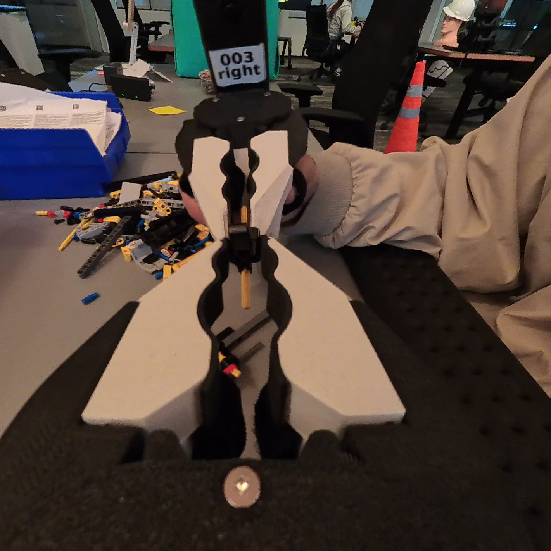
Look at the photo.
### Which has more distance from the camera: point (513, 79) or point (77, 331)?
Point (513, 79).

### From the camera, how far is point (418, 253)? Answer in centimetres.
~37.4 cm.

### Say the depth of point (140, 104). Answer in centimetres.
~86.4 cm.

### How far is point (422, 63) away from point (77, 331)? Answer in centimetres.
~221.8 cm.

